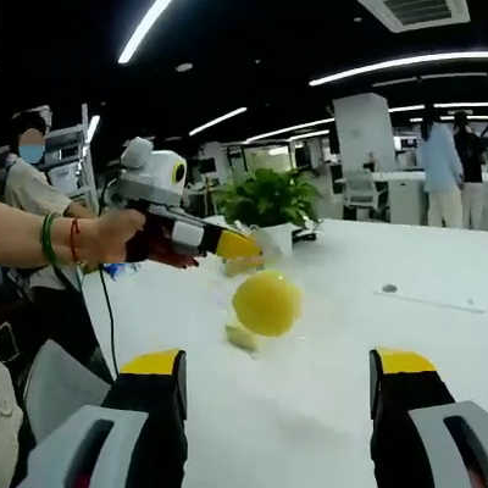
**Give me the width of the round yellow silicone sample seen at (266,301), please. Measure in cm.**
7.5 centimeters

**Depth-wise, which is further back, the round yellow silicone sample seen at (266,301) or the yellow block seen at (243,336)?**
the yellow block

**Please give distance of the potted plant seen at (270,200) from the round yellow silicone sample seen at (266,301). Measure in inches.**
22.6 inches

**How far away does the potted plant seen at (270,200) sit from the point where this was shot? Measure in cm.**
81.6 centimeters

